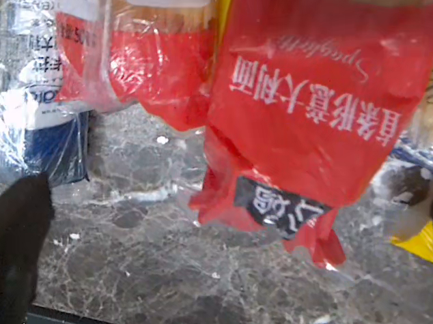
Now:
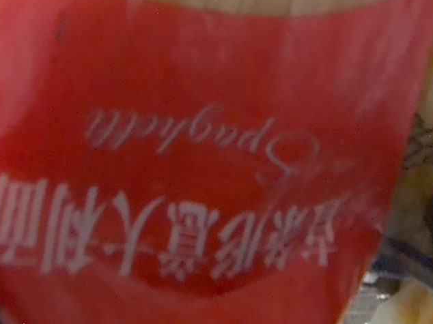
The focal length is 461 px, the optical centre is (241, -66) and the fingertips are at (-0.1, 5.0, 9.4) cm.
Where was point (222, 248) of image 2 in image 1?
[336, 109]
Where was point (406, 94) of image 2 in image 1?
[429, 51]
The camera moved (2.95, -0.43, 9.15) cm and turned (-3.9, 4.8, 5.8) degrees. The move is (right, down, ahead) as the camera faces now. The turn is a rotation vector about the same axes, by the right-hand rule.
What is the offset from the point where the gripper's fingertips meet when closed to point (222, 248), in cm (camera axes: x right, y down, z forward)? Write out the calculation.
Match in image 1: (336, 109)
Lens distortion: small
With the camera's turn undone = (336, 109) rotated by (3.9, -4.8, -5.8) degrees = (310, 64)
Shift in y = 64 - 248 = -184 px
Pixels from centre = 64 - (-66) = 130 px
Depth = (focal length × move down - pixels from centre × move ahead) / shift = (461 × (-0.43) - 130 × 9.15) / (-184) = (-198.23 - 1189.5) / (-184) = -1387.73 / (-184) = 7.5 cm
Right of the camera ≈ -0.3 cm
Down from the camera ≈ 4.8 cm
From the fingertips = (right, down, depth) - fingertips = (-0.3, 4.8, 7.5) - (-0.1, 5.0, 9.4) = (-0.2, -0.2, -1.9) cm
If I closed now, would that point be between the fingertips? maybe
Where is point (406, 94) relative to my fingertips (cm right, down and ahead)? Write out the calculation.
Match in image 1: (429, 51)
Lens distortion: small
With the camera's turn undone = (429, 51) rotated by (3.9, -4.8, -5.8) degrees = (392, -2)
Shift in y = -2 - 94 = -96 px
Pixels from centre = -2 - (-66) = 64 px
Depth = (focal length × move down - pixels from centre × move ahead) / shift = (461 × (-0.43) - 64 × 9.15) / (-96) = (-198.23 - 585.6) / (-96) = -783.83 / (-96) = 8.2 cm
Right of the camera = (x - centre x) × depth / focal length = (406 - 241) × 8.2 / 461 = 2.9 cm
Down from the camera = (y - centre y) × depth / focal length = (94 - (-66)) × 8.2 / 461 = 2.8 cm
From the fingertips = (right, down, depth) - fingertips = (2.9, 2.8, 8.2) - (-0.1, 5.0, 9.4) = (3.0, -2.2, -1.2) cm
If I closed now, would that point be between the fingertips? no
